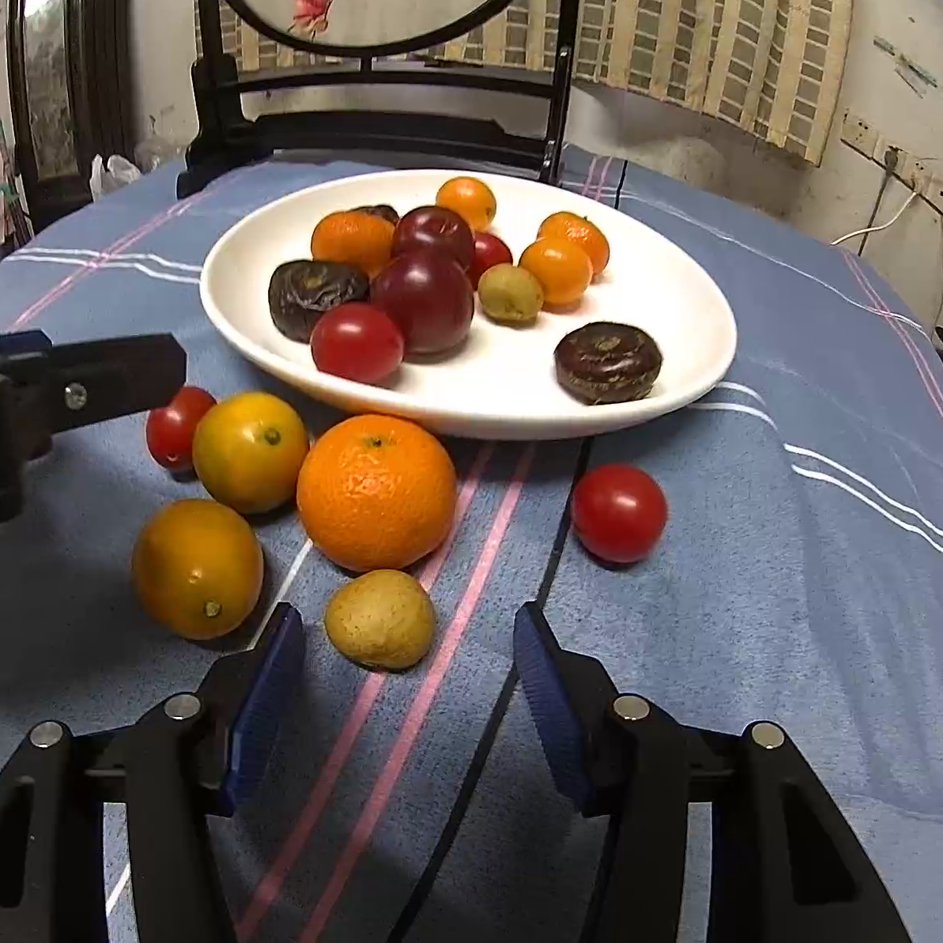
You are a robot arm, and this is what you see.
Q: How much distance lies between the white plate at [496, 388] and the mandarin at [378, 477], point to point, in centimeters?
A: Around 8.0 cm.
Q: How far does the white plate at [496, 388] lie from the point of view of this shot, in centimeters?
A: It's roughly 18.3 cm from the lens.
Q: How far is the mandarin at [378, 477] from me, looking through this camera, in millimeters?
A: I'd say 125 mm.
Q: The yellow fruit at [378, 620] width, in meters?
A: roughly 0.028 m
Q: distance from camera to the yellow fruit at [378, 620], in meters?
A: The camera is 0.115 m from the yellow fruit at [378, 620].
